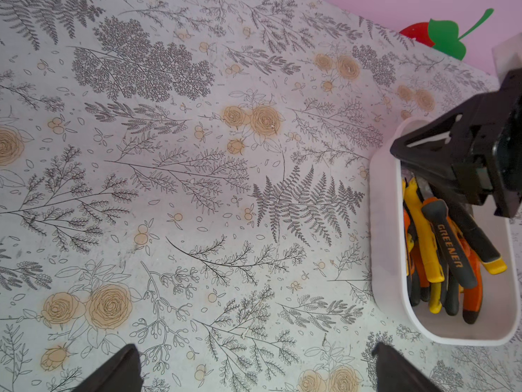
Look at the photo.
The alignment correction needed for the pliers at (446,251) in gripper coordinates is 7.9 inches right and 2.4 inches down.
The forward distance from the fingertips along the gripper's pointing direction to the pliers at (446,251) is 6.1 inches.
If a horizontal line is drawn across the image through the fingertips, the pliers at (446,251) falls above it.
